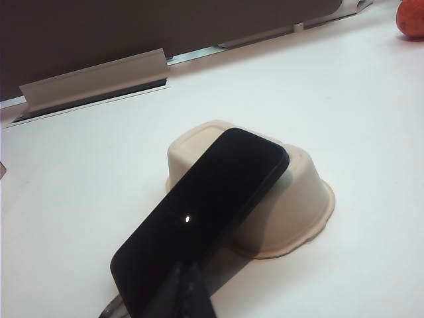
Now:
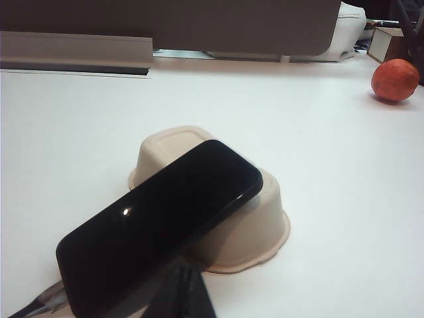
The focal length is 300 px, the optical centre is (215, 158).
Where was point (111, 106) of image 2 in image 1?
[139, 123]
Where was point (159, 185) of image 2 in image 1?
[188, 185]
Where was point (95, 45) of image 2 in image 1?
[113, 71]
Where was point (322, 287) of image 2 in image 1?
[381, 252]
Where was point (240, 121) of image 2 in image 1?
[263, 103]
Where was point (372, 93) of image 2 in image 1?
[401, 35]
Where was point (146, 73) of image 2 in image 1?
[164, 84]
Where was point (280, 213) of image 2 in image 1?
[319, 185]
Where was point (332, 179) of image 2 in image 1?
[372, 136]
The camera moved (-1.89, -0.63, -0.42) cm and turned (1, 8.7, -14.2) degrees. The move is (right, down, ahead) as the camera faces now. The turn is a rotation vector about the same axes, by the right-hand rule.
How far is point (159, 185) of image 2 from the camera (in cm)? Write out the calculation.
Match in image 1: (188, 185)
Lens distortion: small
With the camera's turn undone = (188, 185) rotated by (-1, -8.7, 14.2) degrees = (135, 178)
Parallax in x = 135 - 159 = -24 px
Pixels from centre = 135 - 215 = -80 px
Depth = (focal length · move right - pixels from centre · move ahead) / parallax = (300 · (-1.89) - (-80) · (-0.42)) / (-24) = (-567 - 33.6) / (-24) = -600.6 / (-24) = 25.0 cm
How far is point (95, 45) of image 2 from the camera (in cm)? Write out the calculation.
Match in image 1: (113, 71)
Lens distortion: small
With the camera's turn undone = (113, 71) rotated by (-1, -8.7, 14.2) degrees = (86, 42)
Parallax in x = 86 - 95 = -9 px, too small to triangulate
Depth by eye ≈ 68.0 cm
